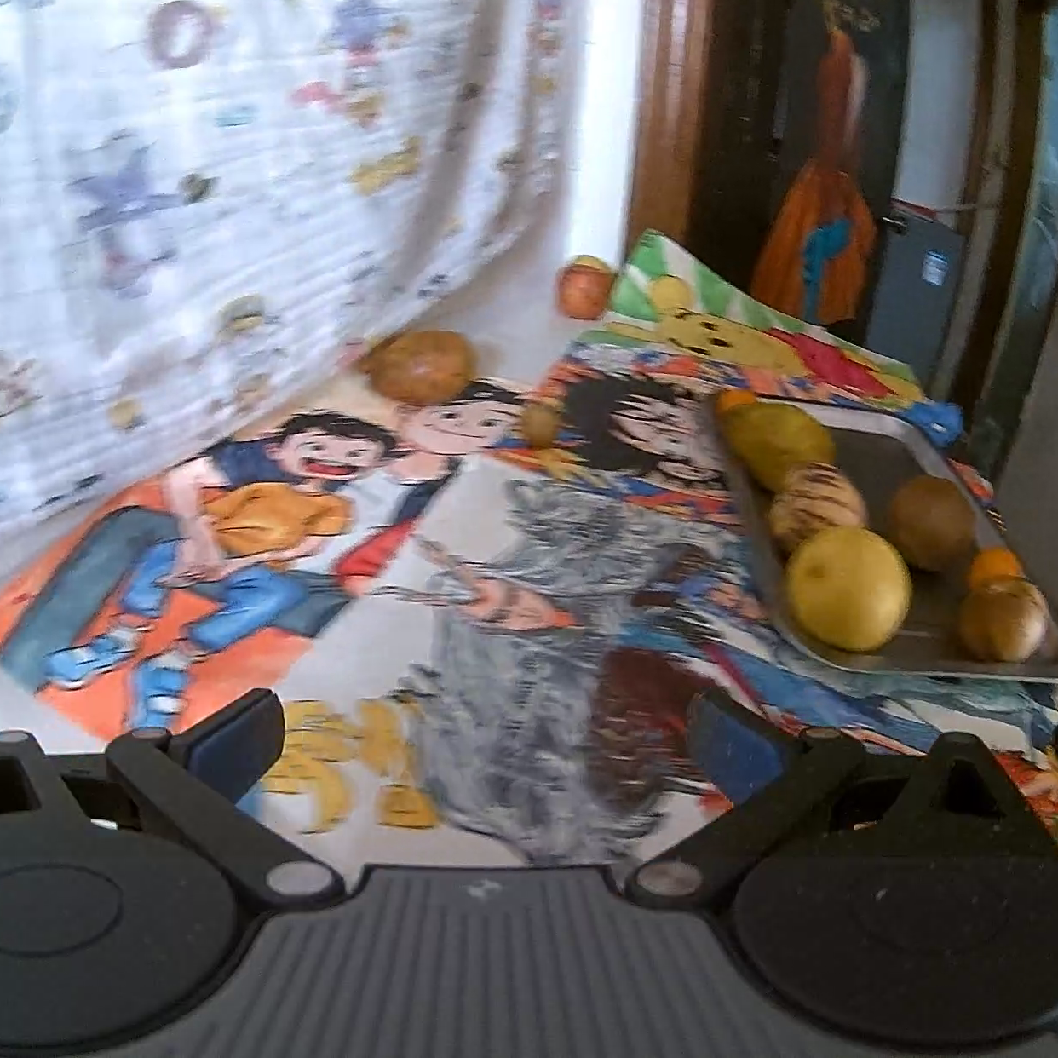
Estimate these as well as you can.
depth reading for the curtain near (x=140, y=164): 20.1 centimeters
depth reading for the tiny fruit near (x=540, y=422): 38.1 centimeters
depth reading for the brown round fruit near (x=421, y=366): 41.0 centimeters
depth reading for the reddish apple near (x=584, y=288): 62.0 centimeters
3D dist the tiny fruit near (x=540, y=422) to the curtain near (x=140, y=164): 26.7 centimeters
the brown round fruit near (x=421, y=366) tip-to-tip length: 8.2 centimeters
